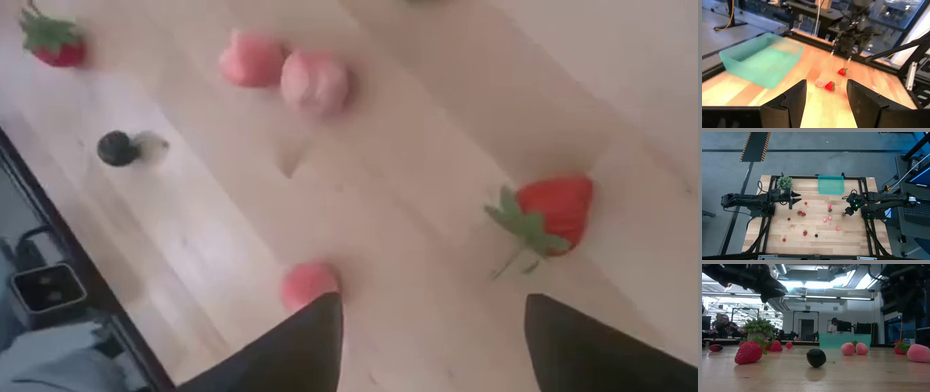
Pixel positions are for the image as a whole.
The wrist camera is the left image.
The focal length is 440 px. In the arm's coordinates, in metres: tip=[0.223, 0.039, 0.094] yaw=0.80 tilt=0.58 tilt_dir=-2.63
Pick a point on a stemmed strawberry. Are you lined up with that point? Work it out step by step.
Stemmed strawberry: at (550, 213)
Going straight down, the gripper lands at: (539, 251)
Gap right in the image ~ 0.004 m
Gap up in the image ~ 0.015 m
Image right, in the arm's axes = (cos(yaw), sin(yaw)) = (cos(0.80), sin(0.80)) = (0.697, 0.717)
Image up, in the arm's axes = (-sin(yaw), cos(yaw)) = (-0.717, 0.697)
Move = gap right * image right + gap up * image up = 0.004 * (0.697, 0.717) + 0.015 * (-0.717, 0.697) = (-0.008, 0.013) m
Target = tip + move = (0.223, 0.039) + (-0.008, 0.013) = (0.215, 0.052) m
Distance to move = sqrt((-0.008)**2 + 0.013**2) = 0.015 m
Lined up (within 0.02 m)? 0.015 < 0.02, so yes
